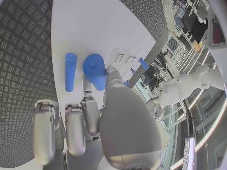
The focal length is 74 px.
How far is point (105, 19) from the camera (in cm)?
7.9
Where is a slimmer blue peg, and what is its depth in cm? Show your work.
Location: (70, 71)
Edges: (70, 52), (70, 91)
Apparent size = 91 - 52 = 39 px
Real size ≈ 4.8 cm
Depth = focal length * real size / apparent size = 74 * 4.8 / 39 = 9.1 cm
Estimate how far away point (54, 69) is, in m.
0.083
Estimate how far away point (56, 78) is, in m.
0.097
